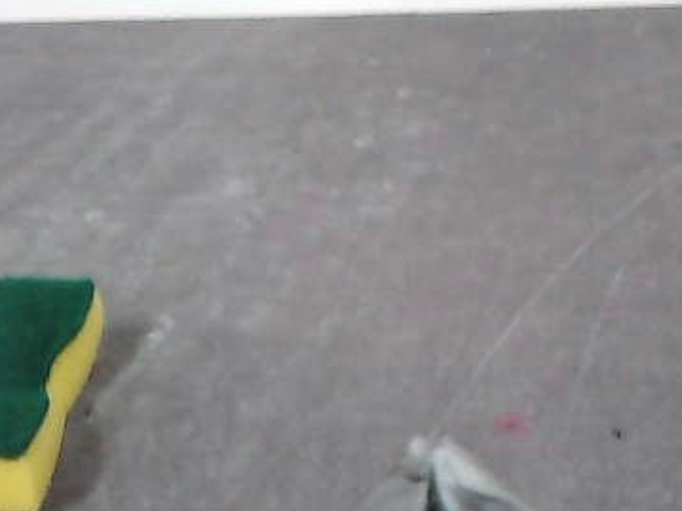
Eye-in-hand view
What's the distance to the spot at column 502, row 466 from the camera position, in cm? I'd say 28.5cm.
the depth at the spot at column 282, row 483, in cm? Looks like 29.1cm.
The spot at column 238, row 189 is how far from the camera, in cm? Close to 48.7cm.
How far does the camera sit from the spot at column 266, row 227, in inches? Roughly 17.6in from the viewpoint.
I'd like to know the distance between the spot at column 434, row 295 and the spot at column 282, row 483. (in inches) Roughly 4.8in.
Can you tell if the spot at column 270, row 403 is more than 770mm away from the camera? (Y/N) N
